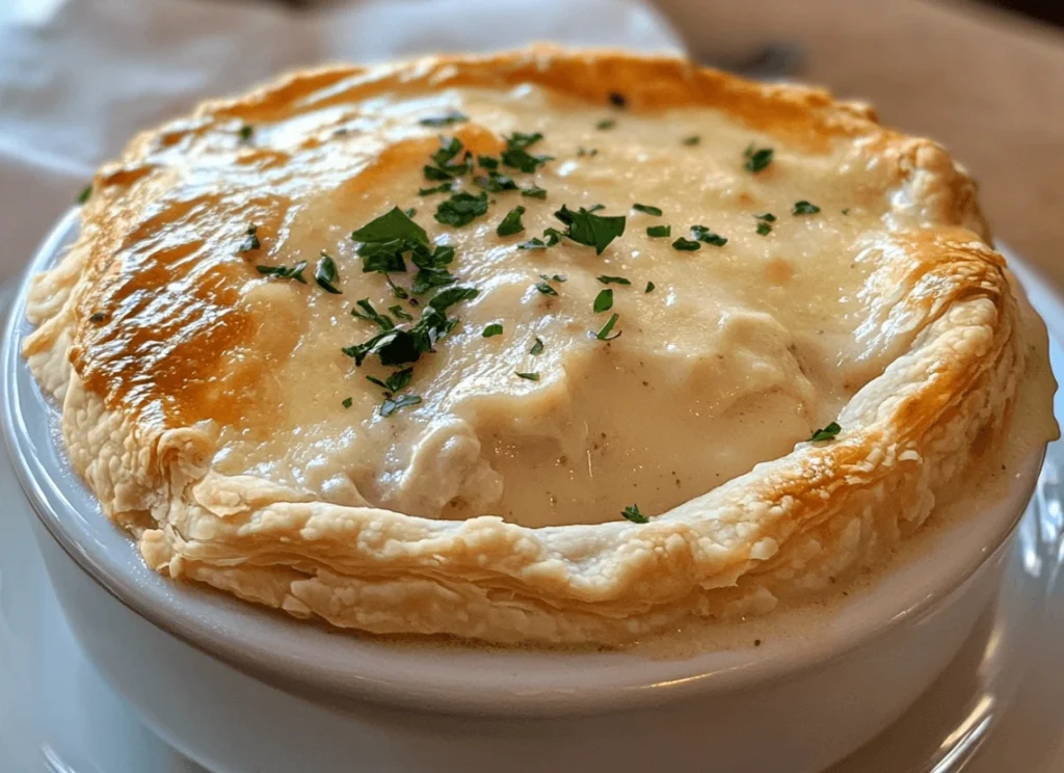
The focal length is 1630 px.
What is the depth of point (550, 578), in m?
0.184
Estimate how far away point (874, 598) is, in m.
0.192
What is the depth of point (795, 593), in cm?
19.1
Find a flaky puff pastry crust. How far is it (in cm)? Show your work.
Pixel: (553, 561)
Edges: (70, 443), (1022, 368)
Apparent size = √((1022 − 70)² + (443 − 368)²) = 955 px
Actual size ≈ 11.6 cm
Distance from the camera = focal length × actual size ÷ apparent size = 1630 × 11.6 ÷ 955 = 19.8 cm
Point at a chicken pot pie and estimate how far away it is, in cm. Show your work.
Pixel: (524, 346)
Edges: (25, 353), (1037, 338)
Apparent size = √((1037 − 25)² + (353 − 338)²) = 1012 px
Actual size ≈ 13.4 cm
Distance from the camera = focal length × actual size ÷ apparent size = 1630 × 13.4 ÷ 1012 = 21.6 cm
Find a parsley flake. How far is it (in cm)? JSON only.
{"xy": [590, 228], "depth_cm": 23.1}
